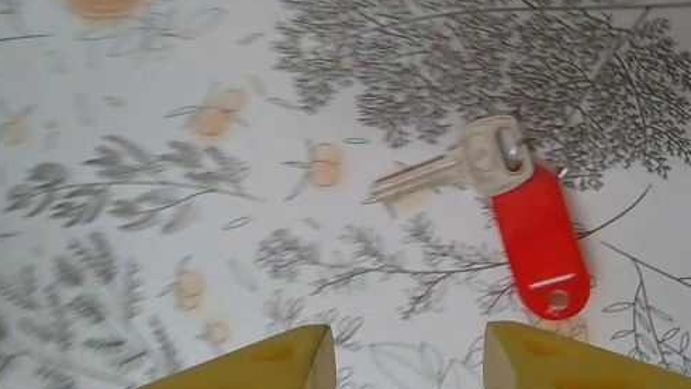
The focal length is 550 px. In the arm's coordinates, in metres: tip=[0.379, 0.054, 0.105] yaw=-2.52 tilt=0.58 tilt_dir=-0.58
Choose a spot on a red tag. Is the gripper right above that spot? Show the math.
Red tag: at (535, 238)
Spot straight below the gripper: (467, 272)
Offset right in the picture ≈ 0.022 m
Offset up in the picture ≈ 0.011 m
Picture right, in the arm's axes = (cos(yaw), sin(yaw)) = (cos(-2.52), sin(-2.52)) = (-0.813, -0.582)
Picture up, in the arm's axes = (-sin(yaw), cos(yaw)) = (0.582, -0.813)
Move = offset right · picture right + offset up · picture up = 0.022 · (-0.813, -0.582) + 0.011 · (0.582, -0.813) = (-0.011, -0.022) m
New position = tip + move = (0.379, 0.054) + (-0.011, -0.022) = (0.368, 0.032) m
Distance to move = √((-0.011)² + (-0.022)²) = 0.025 m
Lined up (within 0.02 m)? 0.025 ≥ 0.02, so no
